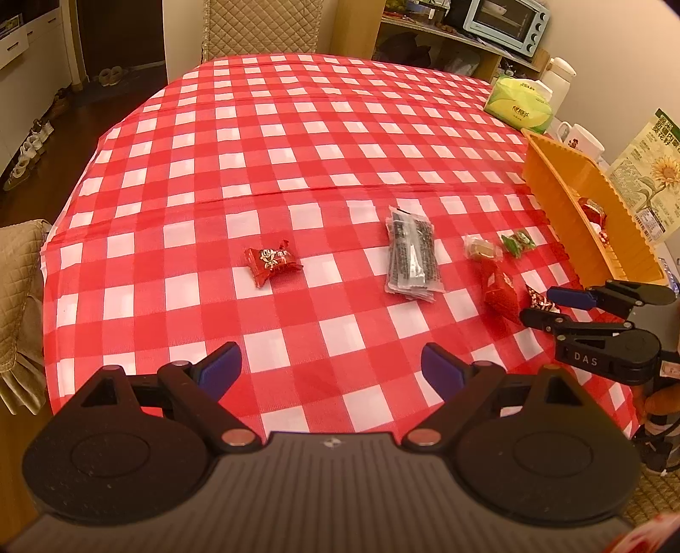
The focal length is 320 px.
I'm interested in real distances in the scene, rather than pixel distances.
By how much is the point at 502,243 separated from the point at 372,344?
19.8 cm

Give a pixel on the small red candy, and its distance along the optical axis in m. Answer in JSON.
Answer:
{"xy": [271, 263], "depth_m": 0.234}

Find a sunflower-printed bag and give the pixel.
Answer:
(650,178)

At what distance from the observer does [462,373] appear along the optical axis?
0.095 m

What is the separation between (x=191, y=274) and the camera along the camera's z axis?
0.756 ft

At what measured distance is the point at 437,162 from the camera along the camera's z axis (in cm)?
37.8

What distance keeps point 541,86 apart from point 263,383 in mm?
698

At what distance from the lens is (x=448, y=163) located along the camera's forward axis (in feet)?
1.254

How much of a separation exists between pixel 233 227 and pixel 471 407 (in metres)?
0.233

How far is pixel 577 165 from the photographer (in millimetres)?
407

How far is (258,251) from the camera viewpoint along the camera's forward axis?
23.9 cm

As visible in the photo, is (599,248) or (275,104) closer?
(599,248)

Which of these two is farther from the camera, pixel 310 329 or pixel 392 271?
pixel 392 271

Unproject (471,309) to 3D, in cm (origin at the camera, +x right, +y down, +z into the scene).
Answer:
(12.2, 3.5, 25.7)

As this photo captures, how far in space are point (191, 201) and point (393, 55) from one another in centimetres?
132.8

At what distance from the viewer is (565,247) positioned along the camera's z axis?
329mm

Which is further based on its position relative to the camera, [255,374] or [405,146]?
[405,146]

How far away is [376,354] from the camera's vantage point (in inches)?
8.71

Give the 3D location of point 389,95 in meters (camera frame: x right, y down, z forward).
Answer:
(0.099, -0.294, 0.477)
